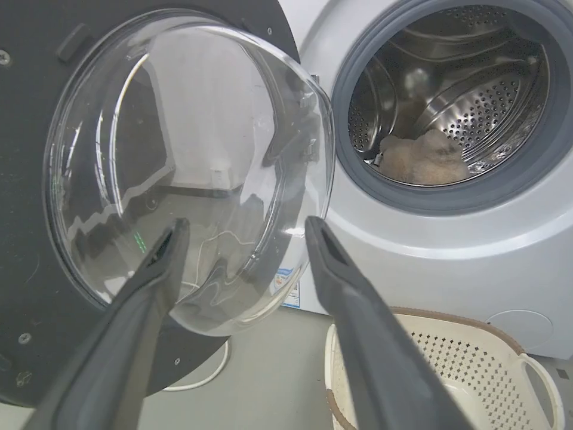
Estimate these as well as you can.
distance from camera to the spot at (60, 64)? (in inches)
It's roughly 6.3 in from the lens.
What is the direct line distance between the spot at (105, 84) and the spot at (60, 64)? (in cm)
Roughly 2.8 cm.
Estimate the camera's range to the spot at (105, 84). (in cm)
It's about 18.1 cm away.
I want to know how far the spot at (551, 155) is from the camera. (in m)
The spot at (551, 155) sits about 0.445 m away.
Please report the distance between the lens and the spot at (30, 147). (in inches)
The depth is 6.2 in.
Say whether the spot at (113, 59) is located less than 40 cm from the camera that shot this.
Yes.
